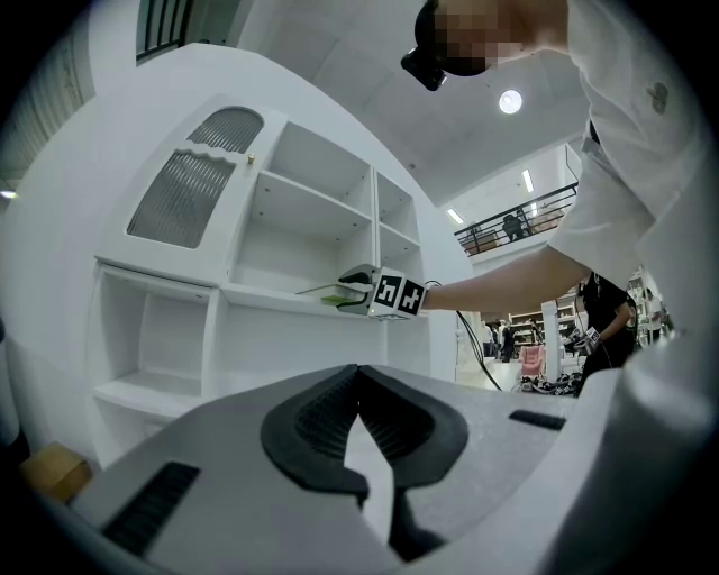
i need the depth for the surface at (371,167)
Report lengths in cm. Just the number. 65
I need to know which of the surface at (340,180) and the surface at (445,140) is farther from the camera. surface at (445,140)
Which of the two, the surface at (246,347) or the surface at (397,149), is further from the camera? surface at (397,149)
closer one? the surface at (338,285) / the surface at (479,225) surface at (338,285)
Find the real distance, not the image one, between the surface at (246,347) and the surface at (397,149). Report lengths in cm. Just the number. 490
